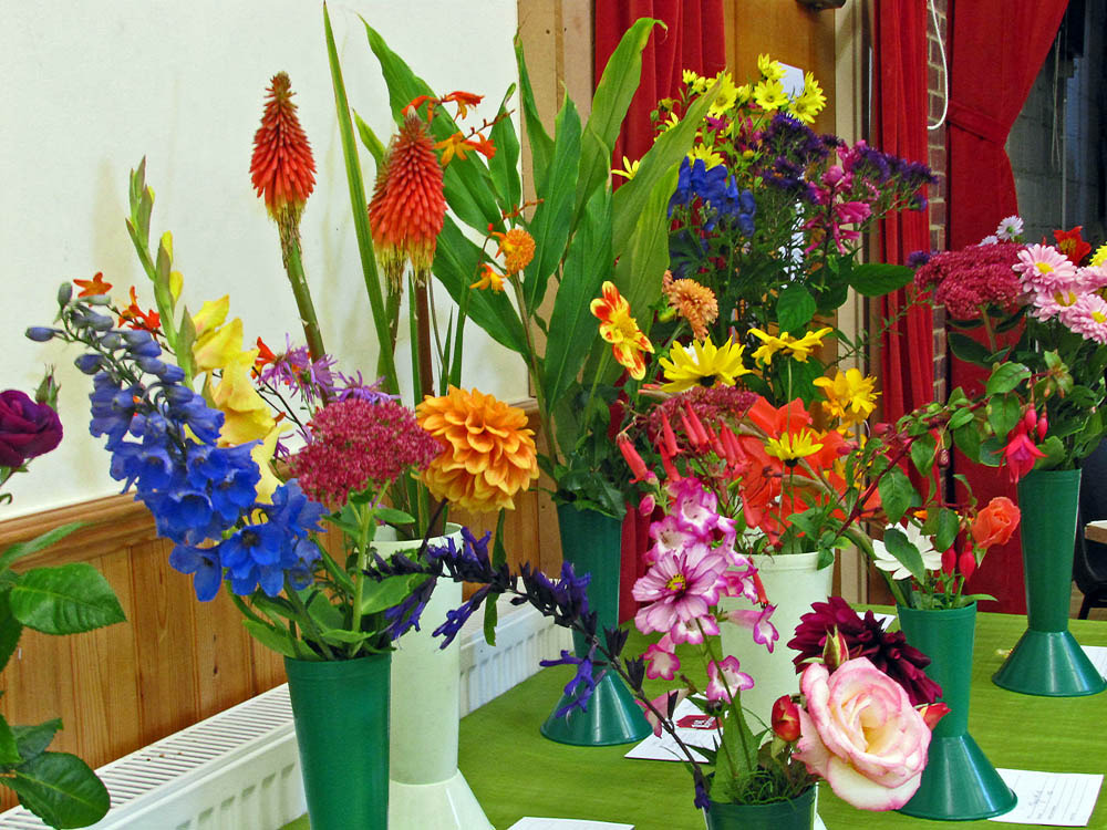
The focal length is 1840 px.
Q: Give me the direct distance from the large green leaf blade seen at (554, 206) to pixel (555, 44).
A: approx 1.7 feet
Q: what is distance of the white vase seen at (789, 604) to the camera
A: About 5.7 feet from the camera.
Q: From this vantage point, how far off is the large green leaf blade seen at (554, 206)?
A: About 6.4 feet from the camera.
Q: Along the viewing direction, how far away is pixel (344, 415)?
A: Its depth is about 4.6 feet.
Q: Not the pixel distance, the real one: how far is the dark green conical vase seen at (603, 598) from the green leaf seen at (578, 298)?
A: Estimated: 1.0 feet.
